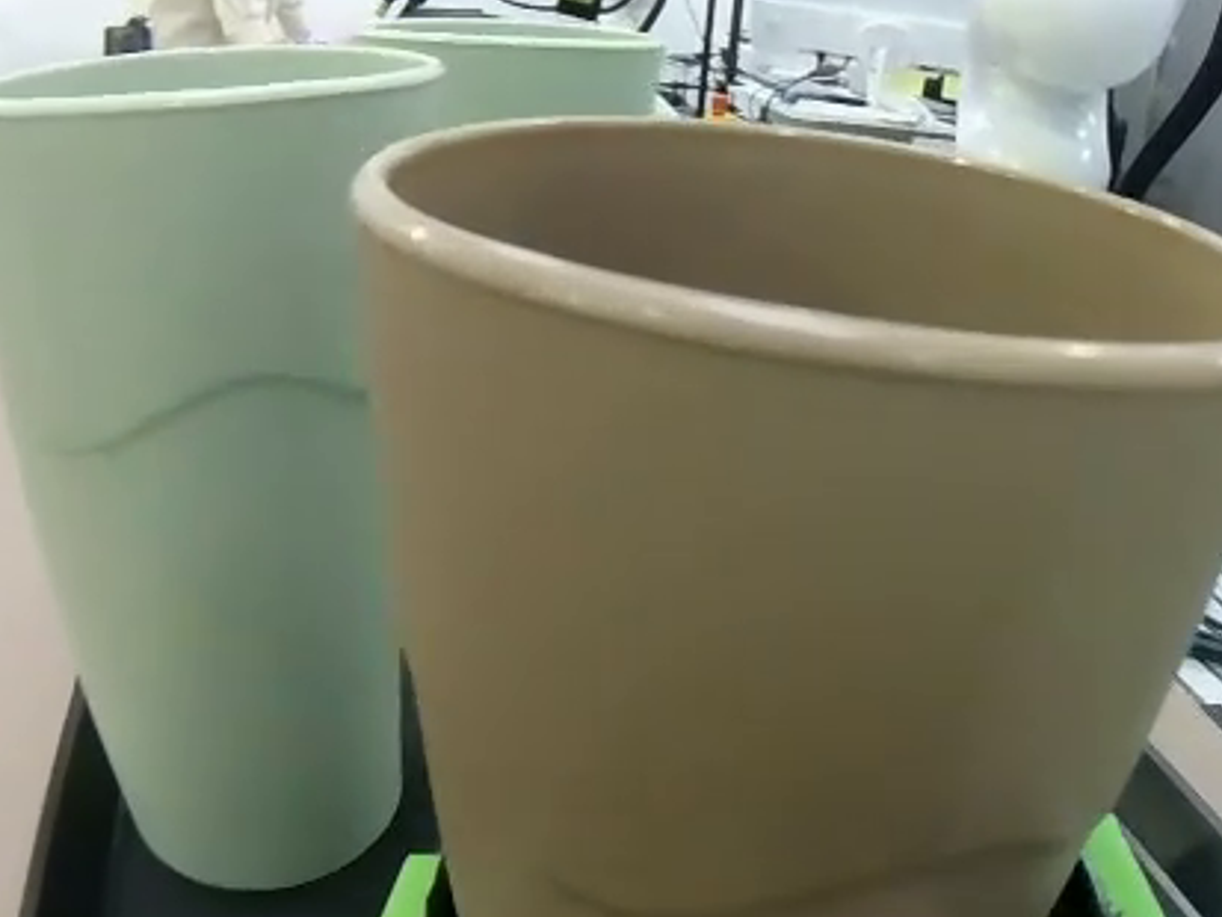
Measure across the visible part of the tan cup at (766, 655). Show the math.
Real size ≈ 5.9 cm
Edges: (406, 655), (1182, 655)
Size in pixels = 1182 − 406 = 776 px
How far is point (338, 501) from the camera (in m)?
0.165
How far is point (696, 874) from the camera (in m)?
0.074
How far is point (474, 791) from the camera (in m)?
0.080
